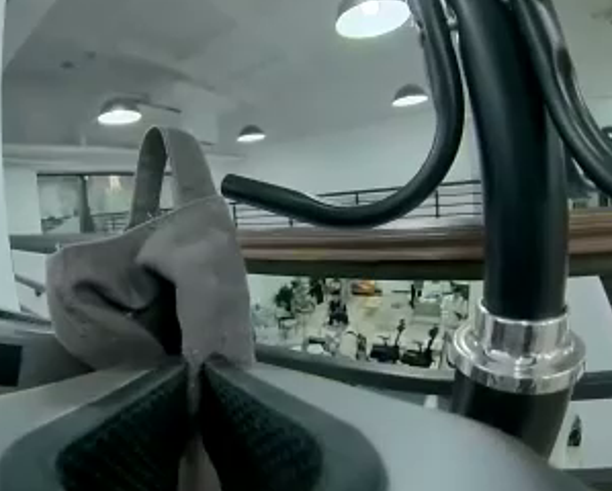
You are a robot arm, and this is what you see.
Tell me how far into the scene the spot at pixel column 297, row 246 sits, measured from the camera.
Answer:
Approx. 48.9cm.
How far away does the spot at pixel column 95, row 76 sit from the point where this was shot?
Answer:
Approx. 312.1cm.
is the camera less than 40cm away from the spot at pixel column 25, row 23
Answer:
No.
